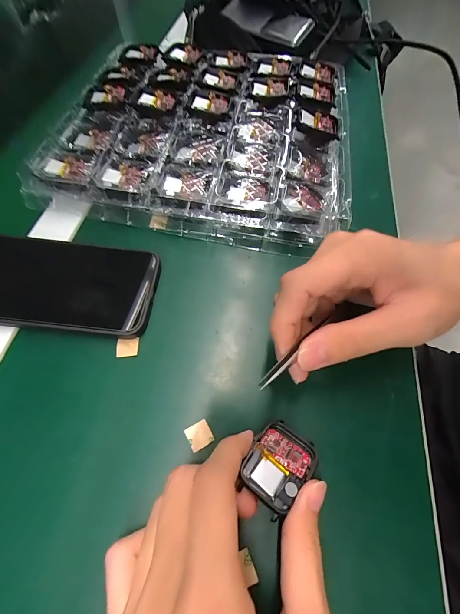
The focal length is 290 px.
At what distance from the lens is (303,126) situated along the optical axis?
0.277m

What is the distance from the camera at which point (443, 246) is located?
0.647 feet

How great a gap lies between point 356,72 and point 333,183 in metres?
0.278

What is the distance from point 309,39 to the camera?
13.99 inches

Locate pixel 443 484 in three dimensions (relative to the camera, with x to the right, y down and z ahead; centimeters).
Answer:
(24.6, 20.5, 33.0)

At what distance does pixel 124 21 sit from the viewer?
112.1 centimetres

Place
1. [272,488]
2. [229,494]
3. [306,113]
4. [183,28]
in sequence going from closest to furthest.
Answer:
1. [229,494]
2. [272,488]
3. [306,113]
4. [183,28]

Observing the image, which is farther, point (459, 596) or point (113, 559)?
point (459, 596)

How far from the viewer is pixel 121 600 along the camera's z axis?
13.2cm

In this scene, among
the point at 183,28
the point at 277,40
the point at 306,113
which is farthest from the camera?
the point at 183,28

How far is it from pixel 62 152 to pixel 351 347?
30.6cm

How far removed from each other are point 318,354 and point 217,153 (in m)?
0.211

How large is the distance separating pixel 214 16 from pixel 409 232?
4.568ft

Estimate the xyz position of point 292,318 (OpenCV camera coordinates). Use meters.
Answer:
(0.035, 0.007, 0.162)

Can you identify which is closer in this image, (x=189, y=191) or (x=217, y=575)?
(x=217, y=575)

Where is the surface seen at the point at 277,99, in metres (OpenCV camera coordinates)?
(0.050, -0.218, 0.302)

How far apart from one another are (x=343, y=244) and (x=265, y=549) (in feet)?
0.582

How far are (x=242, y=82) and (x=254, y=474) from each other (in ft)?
1.267

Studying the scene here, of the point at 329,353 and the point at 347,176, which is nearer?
the point at 329,353

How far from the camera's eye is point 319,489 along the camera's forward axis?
157mm

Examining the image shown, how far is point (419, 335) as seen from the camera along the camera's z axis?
158mm

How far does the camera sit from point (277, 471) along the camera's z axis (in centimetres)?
17.0

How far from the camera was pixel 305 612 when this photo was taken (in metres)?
0.121
